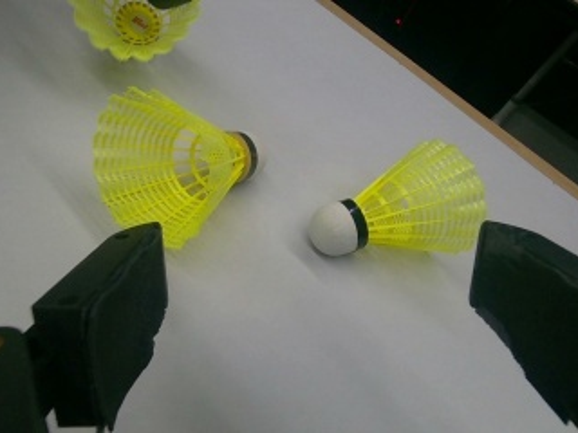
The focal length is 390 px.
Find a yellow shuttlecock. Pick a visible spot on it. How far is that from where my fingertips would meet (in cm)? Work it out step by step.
Where the fingertips would meet: pixel (315, 239), depth ≈ 11.2 cm
Yellow shuttlecock: pixel (134, 27), depth ≈ 22.0 cm
Ahead = object depth - fingertip depth = 22.0 - 11.2 = 10.8 cm
Right of the fingertips ≈ -9.3 cm
Down from the fingertips ≈ -11.3 cm
Distance = √(ahead² + right² + down²) = √(10.8² + (-9.3)² + (-11.3)²) = 18.2 cm
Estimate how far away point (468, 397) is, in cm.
17.6
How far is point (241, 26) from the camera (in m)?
0.352
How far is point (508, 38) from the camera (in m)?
1.491
